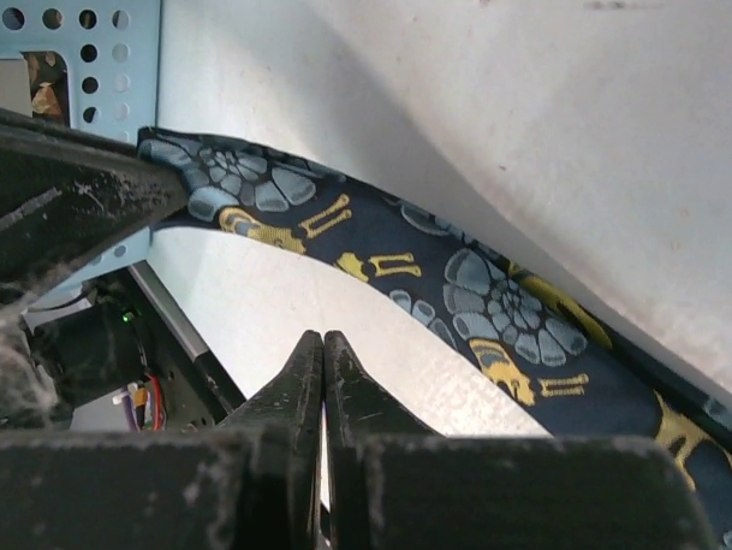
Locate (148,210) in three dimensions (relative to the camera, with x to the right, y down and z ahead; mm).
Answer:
(-71, -21, 163)

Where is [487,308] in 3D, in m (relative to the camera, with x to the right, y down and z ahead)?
(0.036, 0.010, 0.161)

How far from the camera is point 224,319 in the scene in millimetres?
297

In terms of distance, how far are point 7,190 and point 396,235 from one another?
0.115 metres

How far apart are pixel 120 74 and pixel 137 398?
26.1 centimetres

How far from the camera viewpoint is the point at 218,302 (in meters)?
0.295

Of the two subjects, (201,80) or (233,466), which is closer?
(233,466)

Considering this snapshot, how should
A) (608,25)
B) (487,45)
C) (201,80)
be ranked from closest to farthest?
1. (608,25)
2. (487,45)
3. (201,80)

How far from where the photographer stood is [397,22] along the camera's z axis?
6.55 inches

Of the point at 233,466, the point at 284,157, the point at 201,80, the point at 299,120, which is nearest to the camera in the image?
the point at 233,466

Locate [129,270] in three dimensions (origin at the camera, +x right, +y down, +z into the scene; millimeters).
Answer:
(-169, -3, 356)

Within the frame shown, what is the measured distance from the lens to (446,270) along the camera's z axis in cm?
16.5

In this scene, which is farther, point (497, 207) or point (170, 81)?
point (170, 81)

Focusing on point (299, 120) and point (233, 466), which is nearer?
point (233, 466)

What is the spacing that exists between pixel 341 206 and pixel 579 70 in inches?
3.01

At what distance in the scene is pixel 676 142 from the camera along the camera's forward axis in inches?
5.07

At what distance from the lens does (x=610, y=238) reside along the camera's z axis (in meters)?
0.145

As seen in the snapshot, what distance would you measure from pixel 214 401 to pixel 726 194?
0.950 ft

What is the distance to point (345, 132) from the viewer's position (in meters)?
0.194

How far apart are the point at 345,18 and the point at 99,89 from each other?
0.135 meters

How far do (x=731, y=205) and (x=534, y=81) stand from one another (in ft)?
0.186

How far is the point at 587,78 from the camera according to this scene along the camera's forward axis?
13.7 centimetres

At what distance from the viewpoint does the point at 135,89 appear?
0.833ft
